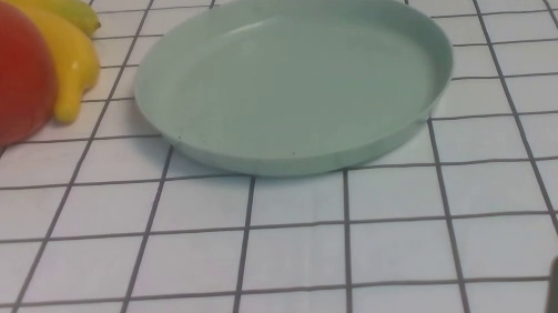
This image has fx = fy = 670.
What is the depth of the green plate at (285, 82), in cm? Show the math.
Physical size: about 18.2 cm
Opposite edges: (135, 82), (447, 82)
Size in the image = 447 - 135 = 312 px
Depth = focal length * physical size / size in the image = 670 * 18.2 / 312 = 39.1 cm
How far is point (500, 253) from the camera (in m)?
0.302
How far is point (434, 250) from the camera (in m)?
0.305
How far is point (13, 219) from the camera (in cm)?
33.5
